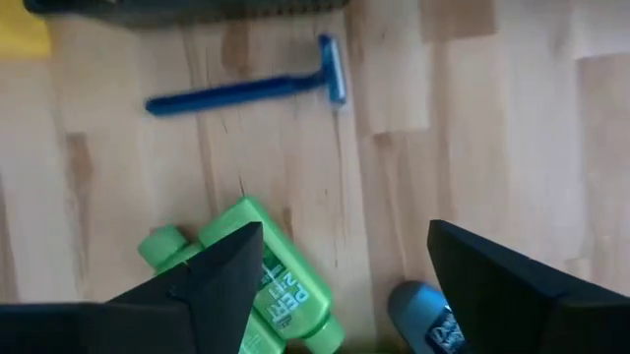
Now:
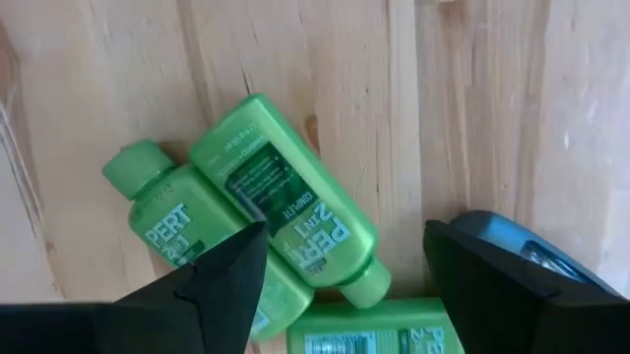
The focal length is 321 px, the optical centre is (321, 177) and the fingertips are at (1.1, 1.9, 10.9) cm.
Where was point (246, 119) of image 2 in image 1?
[238, 213]
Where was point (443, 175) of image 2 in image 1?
[385, 252]
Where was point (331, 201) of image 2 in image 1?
[296, 271]
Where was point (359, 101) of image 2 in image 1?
[320, 199]
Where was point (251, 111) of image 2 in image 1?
[242, 208]
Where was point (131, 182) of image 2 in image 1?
[156, 256]
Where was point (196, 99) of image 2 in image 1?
[206, 197]
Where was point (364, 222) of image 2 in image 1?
[322, 287]
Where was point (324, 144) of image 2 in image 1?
[295, 227]
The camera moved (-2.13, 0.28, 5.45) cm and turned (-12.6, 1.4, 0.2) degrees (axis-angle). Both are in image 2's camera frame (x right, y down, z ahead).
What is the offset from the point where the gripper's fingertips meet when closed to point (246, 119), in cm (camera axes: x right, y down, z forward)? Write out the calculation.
In image 1: (238, 213)
Lens distortion: small
Corrected for the turn = (238, 213) rotated by (12.6, -1.4, -0.2) degrees = (230, 142)
Shift in y = 142 - 119 = 23 px
Pixels from centre = 142 - 177 = -35 px
Depth = (focal length * move down - pixels from centre * move ahead) / shift = (321 * 0.28 - (-35) * 5.45) / 23 = (89.88 - (-190.75)) / 23 = 280.63 / 23 = 12.2 cm
Right of the camera = (x - centre x) * depth / focal length = (246 - 321) * 12.2 / 321 = -2.9 cm
Down from the camera = (y - centre y) * depth / focal length = (119 - 177) * 12.2 / 321 = -2.2 cm
Offset = (right, down, depth) - fingertips = (-2.9, -2.2, 12.2) - (1.1, 1.9, 10.9) = (-4.0, -4.1, 1.3) cm
If I closed now, would that point be between the fingertips? no
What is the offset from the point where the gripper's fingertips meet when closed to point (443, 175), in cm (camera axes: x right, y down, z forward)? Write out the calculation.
In image 1: (385, 252)
Lens distortion: small
Corrected for the turn = (385, 252) rotated by (12.6, -1.4, -0.2) degrees = (375, 180)
Shift in x = 375 - 443 = -68 px
Pixels from centre = 375 - 321 = 54 px
Depth = (focal length * move right - pixels from centre * move ahead) / shift = (321 * (-2.13) - 54 * 5.45) / (-68) = (-683.73 - 294.3) / (-68) = -978.03 / (-68) = 14.4 cm
Right of the camera = (x - centre x) * depth / focal length = (443 - 321) * 14.4 / 321 = 5.5 cm
Down from the camera = (y - centre y) * depth / focal length = (175 - 177) * 14.4 / 321 = -0.1 cm
Offset = (right, down, depth) - fingertips = (5.5, -0.1, 14.4) - (1.1, 1.9, 10.9) = (4.4, -2.0, 3.5) cm
If I closed now, would that point be between the fingertips? no
